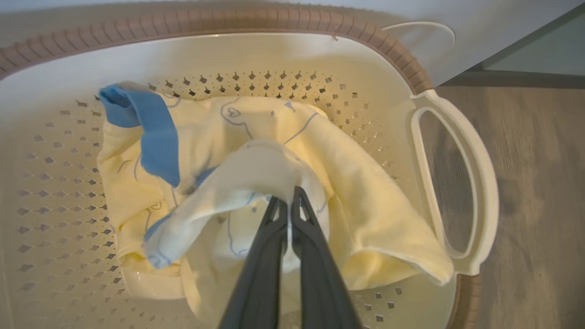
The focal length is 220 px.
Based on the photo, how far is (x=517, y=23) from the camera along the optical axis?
0.15m

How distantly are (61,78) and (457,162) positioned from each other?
0.45 metres

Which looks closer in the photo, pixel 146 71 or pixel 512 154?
pixel 146 71

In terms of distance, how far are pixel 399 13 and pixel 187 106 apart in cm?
15.2

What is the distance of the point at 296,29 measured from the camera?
0.14m

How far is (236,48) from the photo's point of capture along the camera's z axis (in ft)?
0.47

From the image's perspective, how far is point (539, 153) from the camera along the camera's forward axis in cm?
36.1

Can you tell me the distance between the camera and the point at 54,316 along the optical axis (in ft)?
0.52

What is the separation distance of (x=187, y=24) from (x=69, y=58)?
72mm

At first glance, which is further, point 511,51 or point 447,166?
point 447,166

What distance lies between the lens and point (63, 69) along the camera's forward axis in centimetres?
12.7

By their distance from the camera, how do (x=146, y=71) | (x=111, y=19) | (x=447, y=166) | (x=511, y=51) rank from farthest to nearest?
1. (x=447, y=166)
2. (x=511, y=51)
3. (x=146, y=71)
4. (x=111, y=19)

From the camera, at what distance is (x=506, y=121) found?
363 mm

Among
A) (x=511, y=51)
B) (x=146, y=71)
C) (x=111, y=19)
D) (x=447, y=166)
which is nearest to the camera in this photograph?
(x=111, y=19)

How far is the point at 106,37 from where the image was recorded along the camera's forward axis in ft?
0.41

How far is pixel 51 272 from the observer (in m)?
0.17

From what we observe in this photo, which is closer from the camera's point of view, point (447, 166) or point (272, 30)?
point (272, 30)

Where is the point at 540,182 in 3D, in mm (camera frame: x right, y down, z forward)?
(424, 38, 357)

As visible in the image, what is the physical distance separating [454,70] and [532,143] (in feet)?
1.01

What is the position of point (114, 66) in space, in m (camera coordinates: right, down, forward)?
(-0.111, -0.059, 0.136)

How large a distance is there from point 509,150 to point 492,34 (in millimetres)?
298

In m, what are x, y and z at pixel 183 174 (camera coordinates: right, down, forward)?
(-0.073, 0.010, 0.149)
